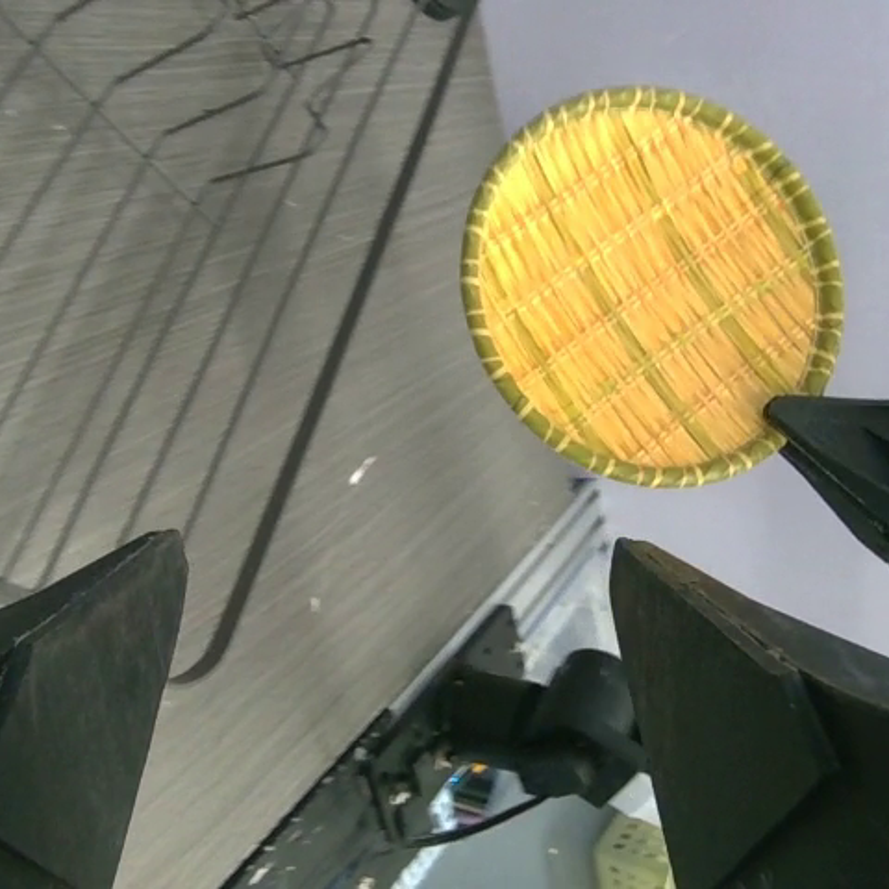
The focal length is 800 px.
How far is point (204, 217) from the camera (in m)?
0.412
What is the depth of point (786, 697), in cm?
7.9
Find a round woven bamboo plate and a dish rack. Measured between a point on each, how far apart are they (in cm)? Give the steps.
Round woven bamboo plate: pixel (654, 286), depth ≈ 36.1 cm
Dish rack: pixel (163, 152), depth ≈ 39.1 cm
Offset in the image plane ≈ 24.2 cm
Depth offset = 39.1 - 36.1 = 3.0 cm
Straight-line distance = √(offset in the image plane² + depth offset²) = √(24.2² + 3.0²) = 24.4 cm
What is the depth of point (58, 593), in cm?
10.6
